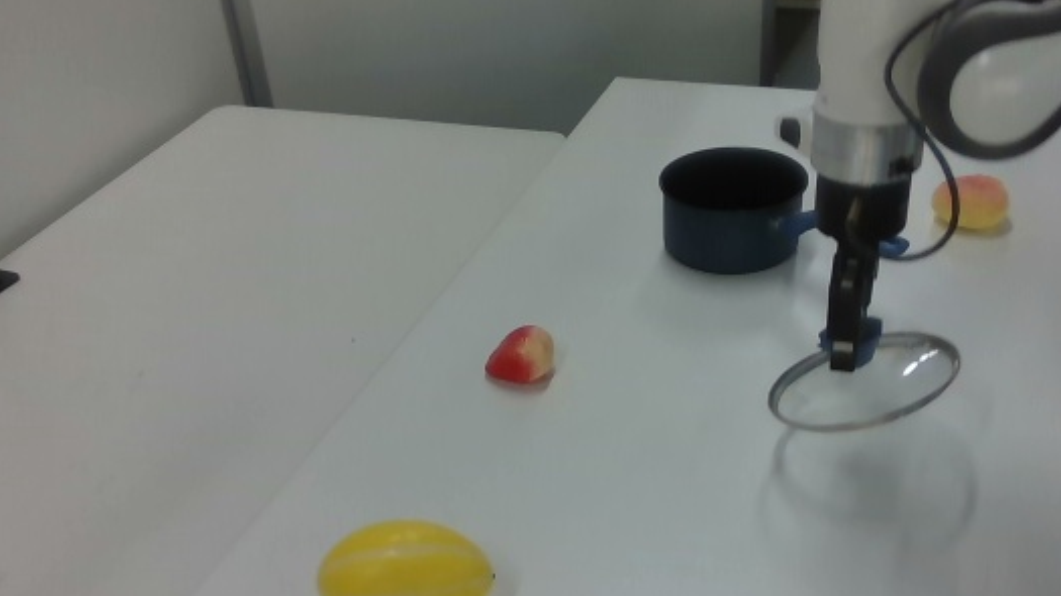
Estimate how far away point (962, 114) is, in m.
0.830
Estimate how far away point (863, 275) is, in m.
1.018
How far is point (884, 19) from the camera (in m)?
0.893
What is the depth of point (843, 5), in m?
0.902
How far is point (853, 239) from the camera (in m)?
1.000
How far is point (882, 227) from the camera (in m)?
0.994
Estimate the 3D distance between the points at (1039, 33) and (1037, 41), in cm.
0.5
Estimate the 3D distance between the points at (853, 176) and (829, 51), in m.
0.099
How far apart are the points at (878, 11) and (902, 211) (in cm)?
17.3
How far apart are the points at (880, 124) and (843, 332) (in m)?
0.175
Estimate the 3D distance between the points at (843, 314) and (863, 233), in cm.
6.7
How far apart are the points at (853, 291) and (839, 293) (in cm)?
1.2
